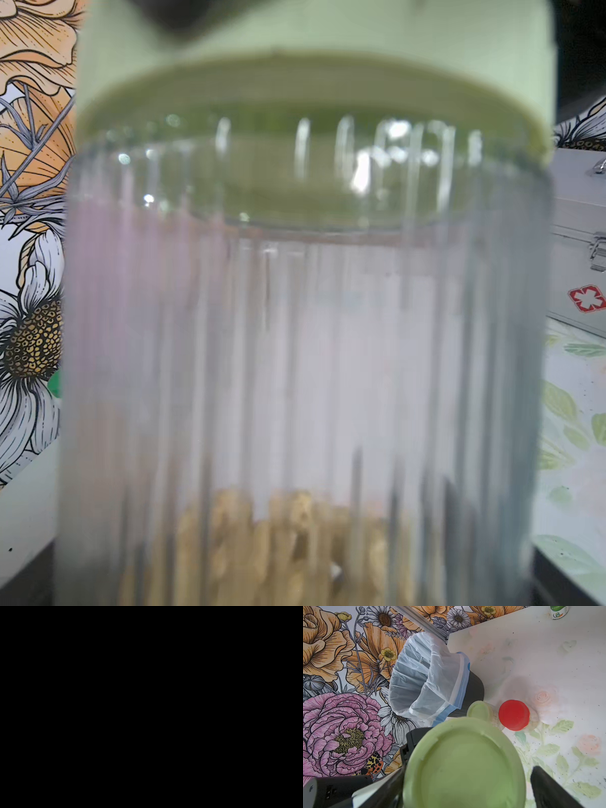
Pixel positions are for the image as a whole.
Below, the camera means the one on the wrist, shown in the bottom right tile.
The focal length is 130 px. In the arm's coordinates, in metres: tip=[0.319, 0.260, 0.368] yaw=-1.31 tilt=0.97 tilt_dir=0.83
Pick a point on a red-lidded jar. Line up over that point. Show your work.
Red-lidded jar: at (514, 714)
Spot straight below the gripper: (470, 772)
Gap right in the image: about -0.051 m, ignoring height (the point only appears right of the landing spot because of the viewpoint)
Gap up in the image: about 0.077 m
Image right, in the arm's axes = (cos(yaw), sin(yaw)) = (cos(-1.31), sin(-1.31)) = (0.258, -0.966)
Image up, in the arm's axes = (-sin(yaw), cos(yaw)) = (0.966, 0.258)
Move = gap right * image right + gap up * image up = -0.051 * (0.258, -0.966) + 0.077 * (0.966, 0.258) = (0.061, 0.069) m
New position = tip + move = (0.319, 0.260) + (0.061, 0.069) = (0.380, 0.329) m
Distance to move = sqrt(0.061^2 + 0.069^2) = 0.092 m
Lined up already (within 0.02 m)? 0.092 >= 0.02, so no
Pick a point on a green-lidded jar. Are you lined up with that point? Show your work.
Green-lidded jar: at (479, 709)
Spot straight below the gripper: (470, 772)
Gap right in the image: about -0.148 m, ignoring height (the point only appears right of the landing spot because of the viewpoint)
Gap up in the image: about 0.101 m
Image right, in the arm's axes = (cos(yaw), sin(yaw)) = (cos(-1.31), sin(-1.31)) = (0.258, -0.966)
Image up, in the arm's axes = (-sin(yaw), cos(yaw)) = (0.966, 0.258)
Move = gap right * image right + gap up * image up = -0.148 * (0.258, -0.966) + 0.101 * (0.966, 0.258) = (0.059, 0.169) m
New position = tip + move = (0.319, 0.260) + (0.059, 0.169) = (0.378, 0.429) m
Distance to move = sqrt(0.059^2 + 0.169^2) = 0.179 m
Lined up (within 0.02 m)? 0.179 >= 0.02, so no
